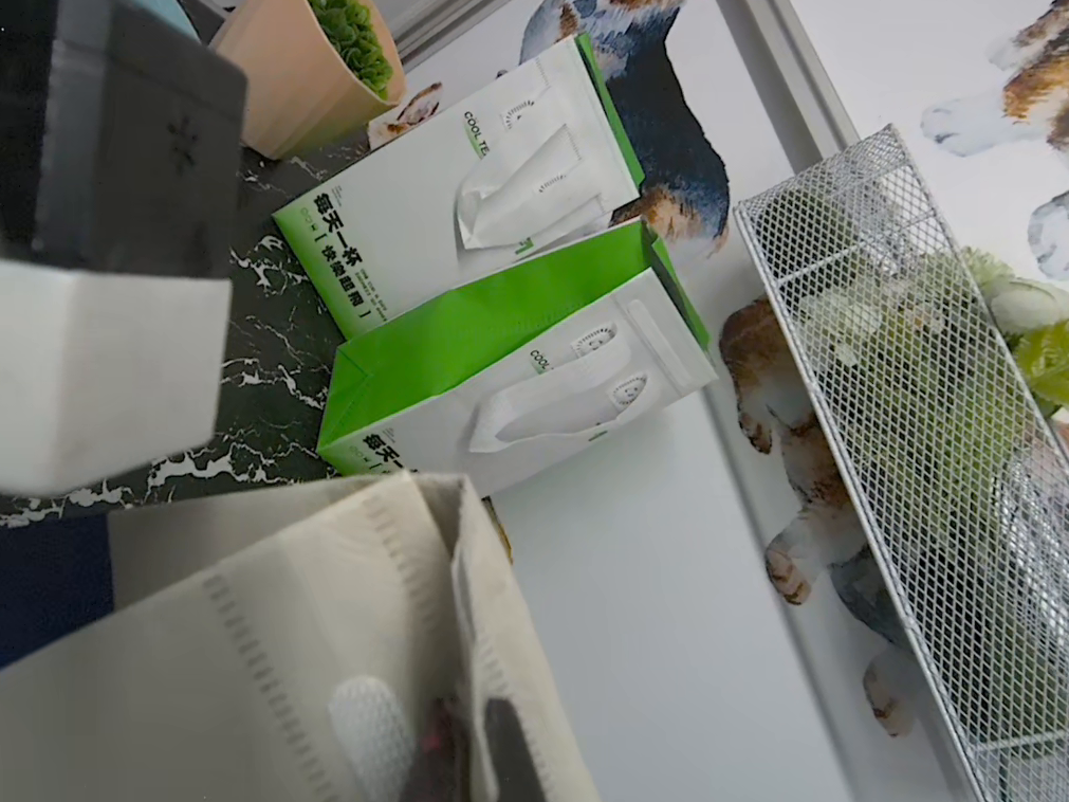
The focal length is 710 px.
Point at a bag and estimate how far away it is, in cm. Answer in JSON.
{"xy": [517, 172], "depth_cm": 51.0}
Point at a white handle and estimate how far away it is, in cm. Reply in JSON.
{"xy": [517, 402], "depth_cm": 45.6}
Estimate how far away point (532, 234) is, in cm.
52.1
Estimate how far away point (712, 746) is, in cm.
54.9
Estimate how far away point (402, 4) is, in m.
0.766
